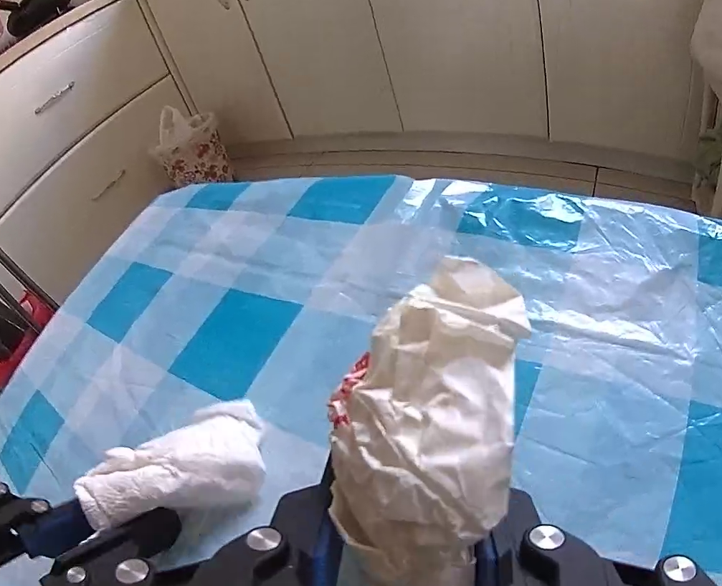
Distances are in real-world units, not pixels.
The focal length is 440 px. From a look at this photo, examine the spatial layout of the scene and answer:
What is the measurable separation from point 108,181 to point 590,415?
4.504ft

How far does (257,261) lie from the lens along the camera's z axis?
9.48 inches

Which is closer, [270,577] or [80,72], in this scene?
[270,577]

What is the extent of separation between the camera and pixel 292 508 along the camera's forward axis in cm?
8.7

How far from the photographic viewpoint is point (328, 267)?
0.712 feet

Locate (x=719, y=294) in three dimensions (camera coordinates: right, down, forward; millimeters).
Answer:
(143, -5, 135)

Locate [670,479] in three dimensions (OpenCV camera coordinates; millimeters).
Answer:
(95, 55, 102)

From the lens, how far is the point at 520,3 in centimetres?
69.1

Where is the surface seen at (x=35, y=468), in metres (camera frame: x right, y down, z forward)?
(-0.193, 0.091, 0.189)

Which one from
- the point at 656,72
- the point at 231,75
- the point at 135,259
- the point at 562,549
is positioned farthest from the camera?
the point at 231,75

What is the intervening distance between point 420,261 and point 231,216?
0.148 metres

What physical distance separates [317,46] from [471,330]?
3.662 feet

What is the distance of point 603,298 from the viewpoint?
15.5 centimetres

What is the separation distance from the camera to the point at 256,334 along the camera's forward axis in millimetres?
202

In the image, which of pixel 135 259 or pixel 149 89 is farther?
pixel 149 89

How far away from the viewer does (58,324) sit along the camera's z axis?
0.911 ft

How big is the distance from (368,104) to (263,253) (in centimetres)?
95.6

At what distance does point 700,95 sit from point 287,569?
0.951m

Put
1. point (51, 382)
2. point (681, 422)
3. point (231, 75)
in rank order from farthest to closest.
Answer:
point (231, 75), point (51, 382), point (681, 422)

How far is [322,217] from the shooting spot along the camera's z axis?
24.9 centimetres

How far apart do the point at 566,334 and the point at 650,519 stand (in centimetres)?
7.4

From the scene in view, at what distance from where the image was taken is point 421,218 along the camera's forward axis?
0.718 ft

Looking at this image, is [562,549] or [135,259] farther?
[135,259]
